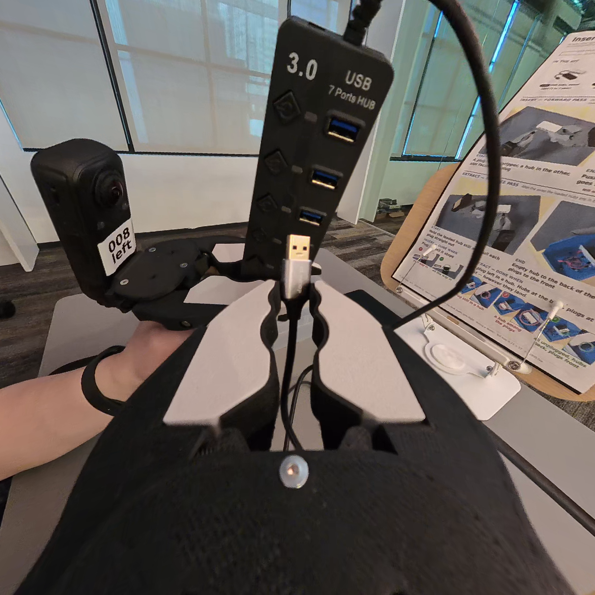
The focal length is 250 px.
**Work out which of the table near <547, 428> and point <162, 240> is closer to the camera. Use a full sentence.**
Between the table near <547, 428> and point <162, 240>, the one more in the foreground is the table near <547, 428>.

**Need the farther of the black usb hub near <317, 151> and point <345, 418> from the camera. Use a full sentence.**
Ranking the black usb hub near <317, 151> and point <345, 418> by depth, the farther comes out as the black usb hub near <317, 151>.

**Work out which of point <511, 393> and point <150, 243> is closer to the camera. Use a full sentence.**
When point <511, 393> and point <150, 243> are compared by distance to the camera, the closer is point <511, 393>.

